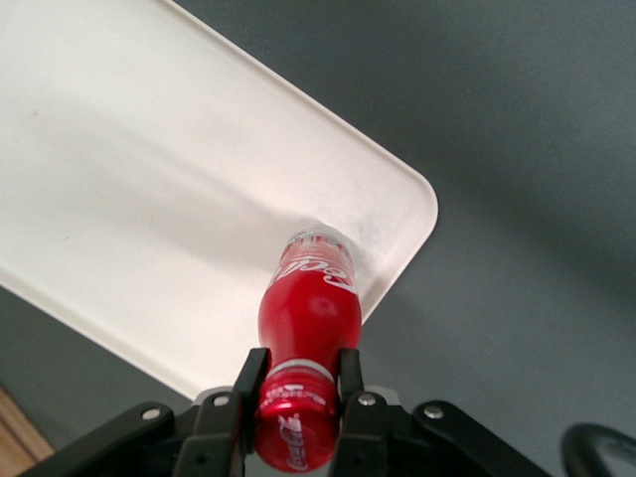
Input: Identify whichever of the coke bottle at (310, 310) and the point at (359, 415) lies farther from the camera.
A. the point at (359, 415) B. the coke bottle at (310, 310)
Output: B. the coke bottle at (310, 310)
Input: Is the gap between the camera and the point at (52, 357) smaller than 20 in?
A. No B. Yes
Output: B. Yes
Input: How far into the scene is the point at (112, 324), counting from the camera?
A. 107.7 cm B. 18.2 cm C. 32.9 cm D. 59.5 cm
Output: C. 32.9 cm
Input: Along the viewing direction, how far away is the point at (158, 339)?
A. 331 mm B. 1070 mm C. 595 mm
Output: A. 331 mm
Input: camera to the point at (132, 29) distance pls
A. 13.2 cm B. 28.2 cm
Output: B. 28.2 cm
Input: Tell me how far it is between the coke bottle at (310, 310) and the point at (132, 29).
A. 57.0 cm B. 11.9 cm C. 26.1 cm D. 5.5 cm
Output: C. 26.1 cm
